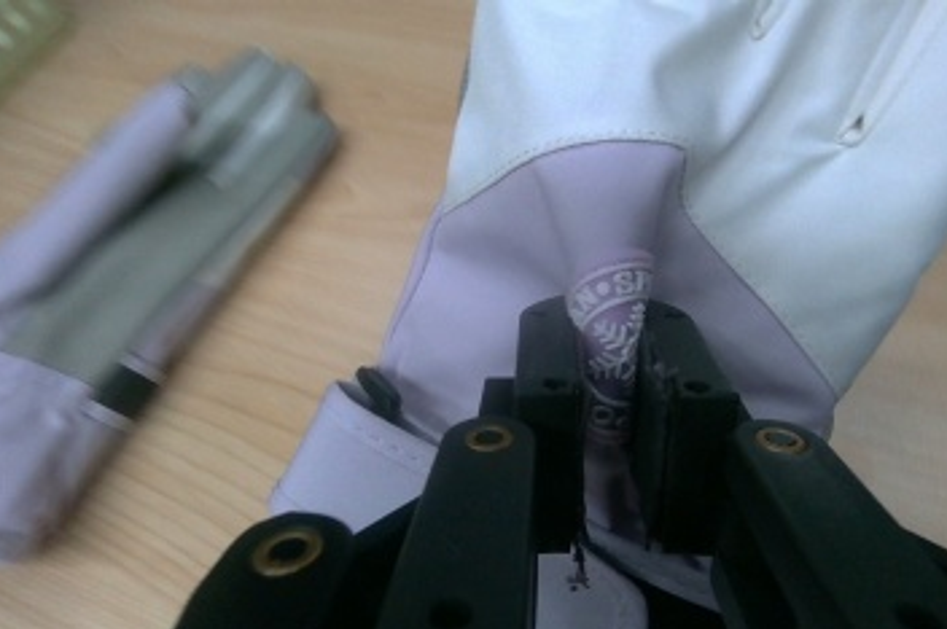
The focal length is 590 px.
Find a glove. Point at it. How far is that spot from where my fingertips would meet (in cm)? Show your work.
Where the fingertips would meet: at (588, 356), depth ≈ 11.2 cm
Glove: at (100, 280), depth ≈ 23.3 cm
Forward = object depth − fingertip depth = 23.3 − 11.2 = 12.1 cm
Right of the fingertips ≈ -18.6 cm
Down from the fingertips ≈ -2.3 cm
Straight-line distance = √(forward² + right² + down²) = √(12.1² + (-18.6)² + (-2.3)²) = 22.3 cm
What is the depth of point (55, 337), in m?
0.222
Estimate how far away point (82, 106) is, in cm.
34.0
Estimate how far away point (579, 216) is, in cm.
9.0
